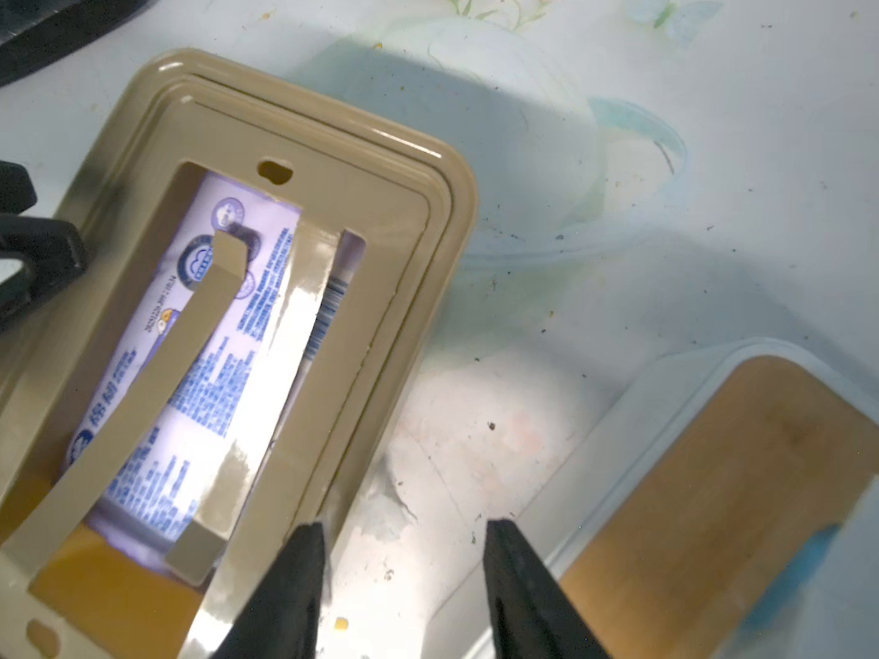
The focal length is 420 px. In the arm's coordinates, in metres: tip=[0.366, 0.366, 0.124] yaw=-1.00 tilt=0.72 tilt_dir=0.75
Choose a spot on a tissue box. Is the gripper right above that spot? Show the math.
Tissue box: at (437, 184)
Going straight down, the gripper lands at: (430, 470)
Offset right in the image ~ 0.010 m
Offset up in the image ~ 0.096 m
Image right, in the arm's axes = (cos(yaw), sin(yaw)) = (cos(-1.00), sin(-1.00)) = (0.540, -0.841)
Image up, in the arm's axes = (-sin(yaw), cos(yaw)) = (0.841, 0.540)
Move = offset right * image right + offset up * image up = 0.010 * (0.540, -0.841) + 0.096 * (0.841, 0.540) = (0.086, 0.043) m
Goal = tip + move = (0.366, 0.366) + (0.086, 0.043) = (0.452, 0.409) m
Length of the move = sqrt(0.086**2 + 0.043**2) = 0.096 m
Lined up (within 0.02 m)? 0.096 >= 0.02, so no
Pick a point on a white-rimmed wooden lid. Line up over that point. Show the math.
White-rimmed wooden lid: at (759, 463)
Going straight down, the gripper lands at: (430, 470)
Offset right in the image ~ 0.106 m
Offset up in the image ~ 0.012 m
Image right, in the arm's axes = (cos(yaw), sin(yaw)) = (cos(-1.00), sin(-1.00)) = (0.540, -0.841)
Image up, in the arm's axes = (-sin(yaw), cos(yaw)) = (0.841, 0.540)
Move = offset right * image right + offset up * image up = 0.106 * (0.540, -0.841) + 0.012 * (0.841, 0.540) = (0.067, -0.083) m
Goal = tip + move = (0.366, 0.366) + (0.067, -0.083) = (0.433, 0.283) m
Length of the move = sqrt(0.067**2 + (-0.083)**2) = 0.107 m
Lined up to begin with (within 0.02 m)? 0.107 >= 0.02, so no
